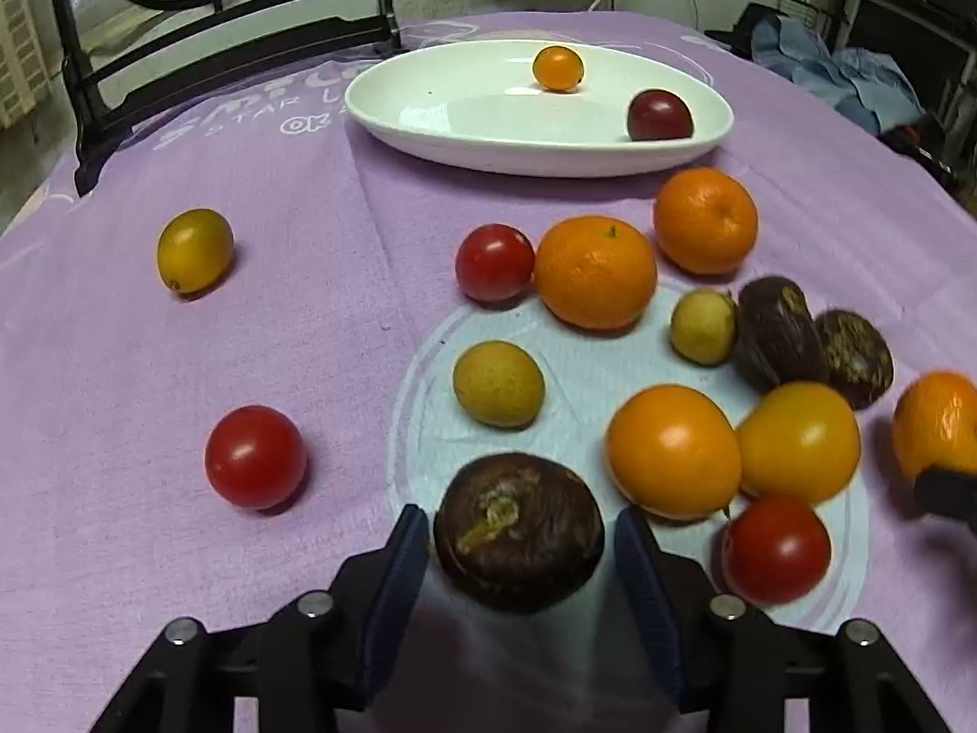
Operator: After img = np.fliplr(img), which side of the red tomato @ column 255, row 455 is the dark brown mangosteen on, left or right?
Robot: left
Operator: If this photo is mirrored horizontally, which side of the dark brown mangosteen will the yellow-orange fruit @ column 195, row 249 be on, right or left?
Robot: right
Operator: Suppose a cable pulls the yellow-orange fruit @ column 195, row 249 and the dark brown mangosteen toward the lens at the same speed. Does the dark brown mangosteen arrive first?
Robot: yes
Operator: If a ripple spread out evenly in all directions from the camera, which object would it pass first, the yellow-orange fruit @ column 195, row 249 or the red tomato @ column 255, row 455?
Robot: the red tomato
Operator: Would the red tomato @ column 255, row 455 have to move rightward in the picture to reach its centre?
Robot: yes
